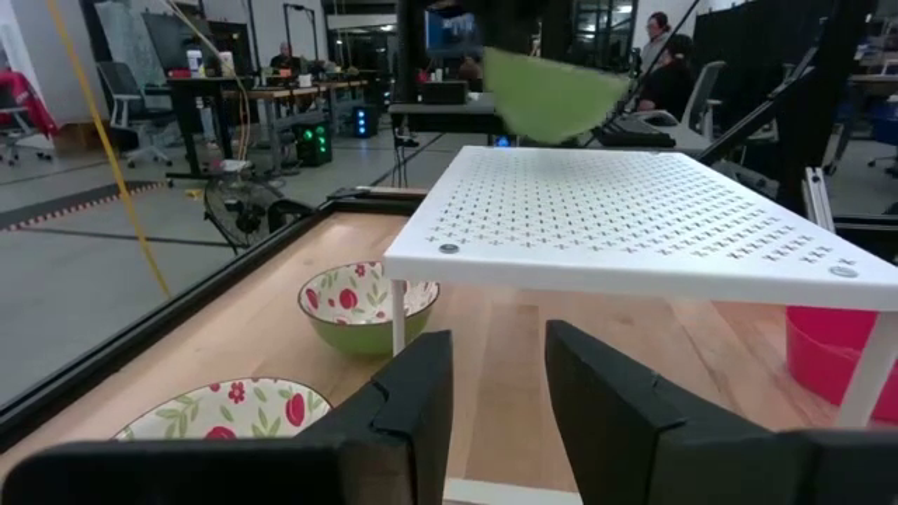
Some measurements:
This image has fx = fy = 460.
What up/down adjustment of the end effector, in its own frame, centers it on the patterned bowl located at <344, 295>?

Down: 12.7 cm

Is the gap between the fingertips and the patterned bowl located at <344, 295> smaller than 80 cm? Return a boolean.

True

